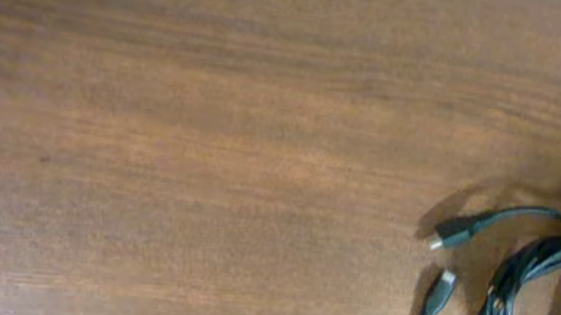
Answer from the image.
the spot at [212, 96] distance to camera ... 36.4 cm.
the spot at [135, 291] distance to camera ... 32.7 cm.
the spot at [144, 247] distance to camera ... 33.4 cm.
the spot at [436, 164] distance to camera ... 36.1 cm.
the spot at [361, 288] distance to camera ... 33.5 cm.
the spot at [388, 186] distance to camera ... 35.4 cm.
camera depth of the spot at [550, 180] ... 36.3 cm.
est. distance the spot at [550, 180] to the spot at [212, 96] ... 27.7 cm.
